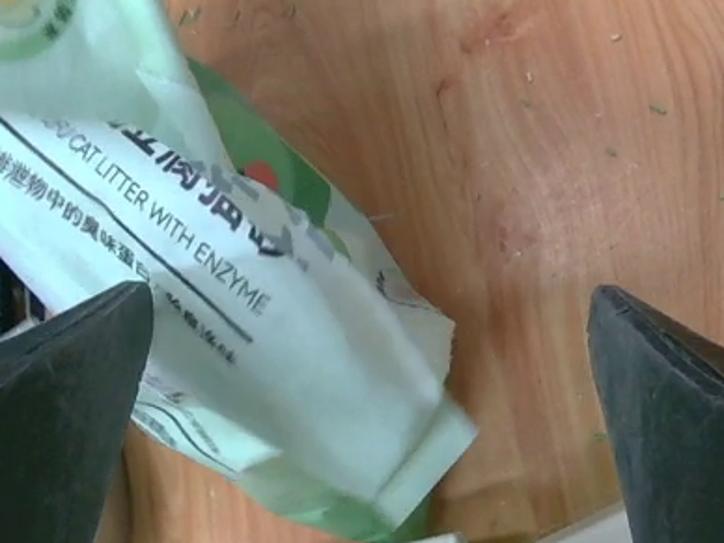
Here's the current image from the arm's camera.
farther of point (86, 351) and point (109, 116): point (109, 116)
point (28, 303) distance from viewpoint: 0.454 meters
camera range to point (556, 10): 0.288 meters
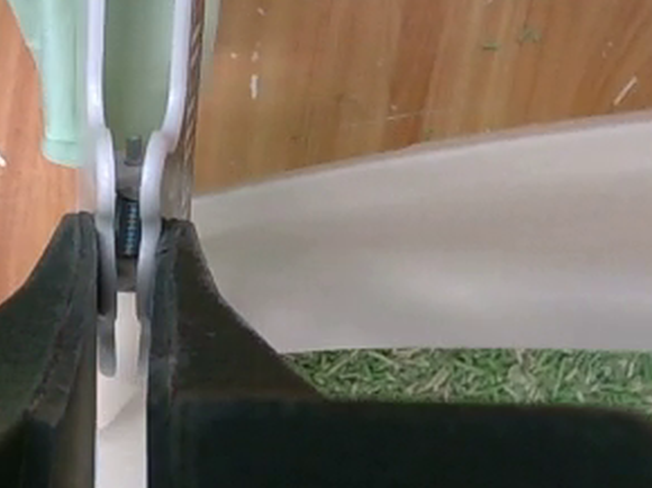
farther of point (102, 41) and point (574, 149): point (574, 149)
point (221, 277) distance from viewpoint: 0.226 meters
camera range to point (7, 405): 0.072 meters
